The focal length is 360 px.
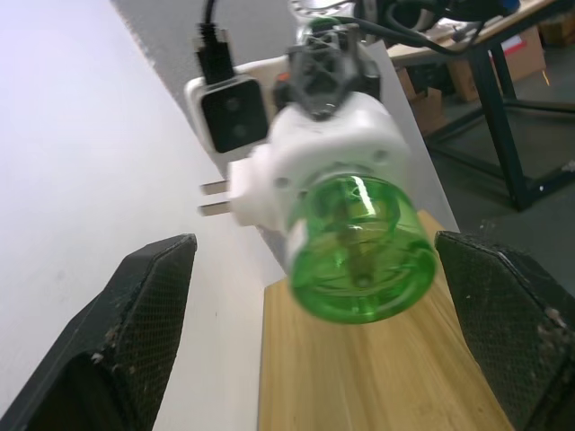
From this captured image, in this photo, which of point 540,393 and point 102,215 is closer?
point 540,393

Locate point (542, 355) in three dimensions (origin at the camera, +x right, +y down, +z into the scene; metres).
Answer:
(0.046, 0.025, 0.063)

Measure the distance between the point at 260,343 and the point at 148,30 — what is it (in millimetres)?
550

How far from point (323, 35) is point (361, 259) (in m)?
0.120

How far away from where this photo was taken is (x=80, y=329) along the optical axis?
0.061m

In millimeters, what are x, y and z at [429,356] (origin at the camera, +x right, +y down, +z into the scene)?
(142, 136, 341)

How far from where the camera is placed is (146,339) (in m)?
0.068

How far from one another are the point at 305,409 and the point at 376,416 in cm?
7.9

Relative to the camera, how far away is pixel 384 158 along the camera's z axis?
4.99 inches

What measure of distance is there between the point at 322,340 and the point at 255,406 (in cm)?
10.6

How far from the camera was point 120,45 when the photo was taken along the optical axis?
545mm

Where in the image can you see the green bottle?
[364, 252]

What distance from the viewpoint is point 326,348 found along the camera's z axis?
1.379 feet

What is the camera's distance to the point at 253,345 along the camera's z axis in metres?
0.464

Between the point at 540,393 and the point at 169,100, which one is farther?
the point at 169,100

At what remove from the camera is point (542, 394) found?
0.063 meters

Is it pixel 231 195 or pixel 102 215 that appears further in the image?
pixel 102 215

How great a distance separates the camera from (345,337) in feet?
1.380
